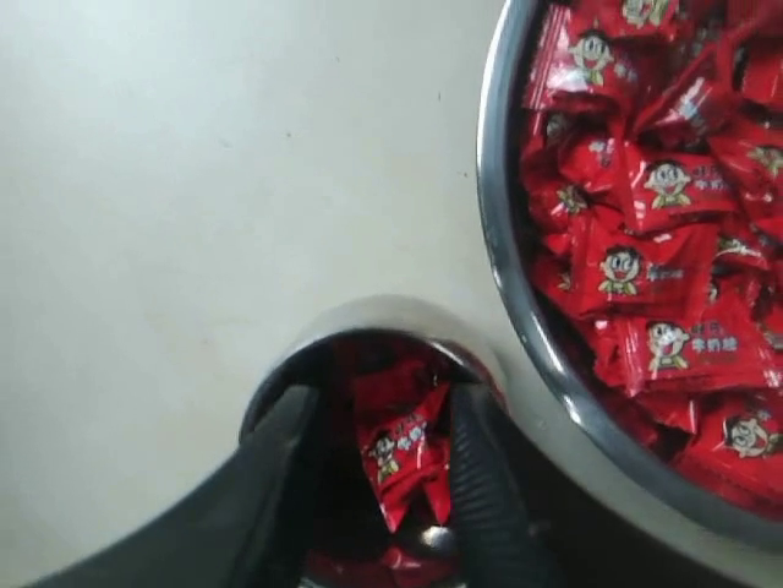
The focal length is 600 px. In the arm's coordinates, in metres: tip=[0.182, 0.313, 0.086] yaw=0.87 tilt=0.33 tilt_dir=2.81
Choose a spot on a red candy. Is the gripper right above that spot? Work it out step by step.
Red candy: at (398, 447)
Where the gripper would land: (410, 360)
Gap right in the image ≈ -0.003 m
Gap up in the image ≈ -0.026 m
Image right, in the arm's axes = (cos(yaw), sin(yaw)) = (cos(0.87), sin(0.87)) = (0.645, 0.764)
Image up, in the arm's axes = (-sin(yaw), cos(yaw)) = (-0.764, 0.645)
Move = gap right × image right + gap up × image up = -0.003 × (0.645, 0.764) + (-0.026) × (-0.764, 0.645) = (0.018, -0.019) m
New position = tip + move = (0.182, 0.313) + (0.018, -0.019) = (0.200, 0.294) m
Distance to move = √(0.018² + (-0.019)²) = 0.026 m
Lined up (within 0.02 m)? 0.026 ≥ 0.02, so no
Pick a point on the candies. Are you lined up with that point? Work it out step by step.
Candies: at (649, 245)
Where the gripper would land: (410, 360)
Gap right in the image ≈ 0.070 m
Gap up in the image ≈ 0.037 m
Image right, in the arm's axes = (cos(yaw), sin(yaw)) = (cos(0.87), sin(0.87)) = (0.645, 0.764)
Image up, in the arm's axes = (-sin(yaw), cos(yaw)) = (-0.764, 0.645)
Move = gap right × image right + gap up × image up = 0.070 × (0.645, 0.764) + 0.037 × (-0.764, 0.645) = (0.017, 0.077) m
New position = tip + move = (0.182, 0.313) + (0.017, 0.077) = (0.199, 0.390) m
Distance to move = √(0.017² + 0.077²) = 0.079 m
Lined up (within 0.02 m)? 0.079 ≥ 0.02, so no
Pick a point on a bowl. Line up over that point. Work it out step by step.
Bowl: at (496, 184)
Where the gripper would land: (410, 360)
Gap right in the image ≈ 0.024 m
Gap up in the image ≈ 0.054 m
Image right, in the arm's axes = (cos(yaw), sin(yaw)) = (cos(0.87), sin(0.87)) = (0.645, 0.764)
Image up, in the arm's axes = (-sin(yaw), cos(yaw)) = (-0.764, 0.645)
Move = gap right × image right + gap up × image up = 0.024 × (0.645, 0.764) + 0.054 × (-0.764, 0.645) = (-0.026, 0.053) m
New position = tip + move = (0.182, 0.313) + (-0.026, 0.053) = (0.156, 0.366) m
Distance to move = √((-0.026)² + 0.053²) = 0.059 m
Lined up already (within 0.02 m)? 0.059 ≥ 0.02, so no
